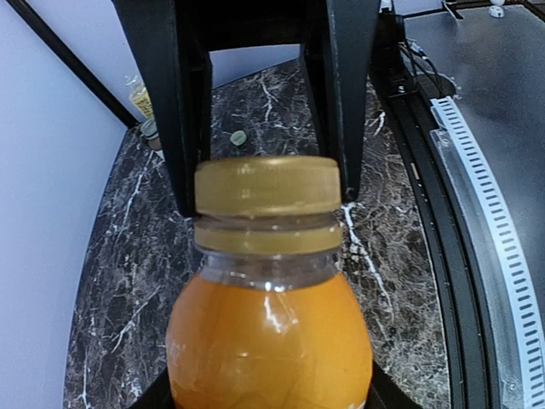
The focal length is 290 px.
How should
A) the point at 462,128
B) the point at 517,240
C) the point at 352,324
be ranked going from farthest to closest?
1. the point at 462,128
2. the point at 517,240
3. the point at 352,324

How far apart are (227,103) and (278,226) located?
65.7 centimetres

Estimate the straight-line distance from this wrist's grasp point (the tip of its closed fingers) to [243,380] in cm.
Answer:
4.3

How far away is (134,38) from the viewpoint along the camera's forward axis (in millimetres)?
62

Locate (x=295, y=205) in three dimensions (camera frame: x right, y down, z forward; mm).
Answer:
(6, 0, 60)

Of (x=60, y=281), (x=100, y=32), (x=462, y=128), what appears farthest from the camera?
(x=100, y=32)

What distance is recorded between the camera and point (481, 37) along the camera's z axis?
1.471 ft

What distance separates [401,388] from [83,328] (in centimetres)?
64.4

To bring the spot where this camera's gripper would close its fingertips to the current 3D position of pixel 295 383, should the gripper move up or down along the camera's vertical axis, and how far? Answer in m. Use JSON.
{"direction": "up", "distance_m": 0.016}

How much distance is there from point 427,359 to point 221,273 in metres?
0.318

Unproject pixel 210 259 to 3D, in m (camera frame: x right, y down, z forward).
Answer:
(-0.013, 0.013, 0.068)

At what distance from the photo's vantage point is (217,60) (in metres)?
0.730

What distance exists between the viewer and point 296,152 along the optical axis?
496 mm

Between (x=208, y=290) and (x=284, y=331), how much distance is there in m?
0.020

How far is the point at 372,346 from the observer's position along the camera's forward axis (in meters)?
0.298

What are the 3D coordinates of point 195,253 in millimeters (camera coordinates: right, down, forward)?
(-117, 80, 476)

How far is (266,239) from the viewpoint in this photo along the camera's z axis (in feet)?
0.198

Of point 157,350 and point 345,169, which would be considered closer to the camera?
point 345,169

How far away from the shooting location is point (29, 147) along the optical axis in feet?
1.753

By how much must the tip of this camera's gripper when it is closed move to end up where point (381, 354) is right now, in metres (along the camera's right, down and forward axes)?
(0.036, -0.005, -0.010)

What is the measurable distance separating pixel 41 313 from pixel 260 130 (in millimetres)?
625

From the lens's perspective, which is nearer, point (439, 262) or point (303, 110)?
point (439, 262)

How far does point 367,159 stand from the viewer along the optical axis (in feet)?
1.404

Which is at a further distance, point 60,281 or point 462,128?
point 60,281

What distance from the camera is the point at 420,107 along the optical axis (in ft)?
1.417

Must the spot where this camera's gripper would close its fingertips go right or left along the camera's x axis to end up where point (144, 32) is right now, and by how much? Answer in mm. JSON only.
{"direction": "left", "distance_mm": 34}

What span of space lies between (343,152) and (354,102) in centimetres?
1.4
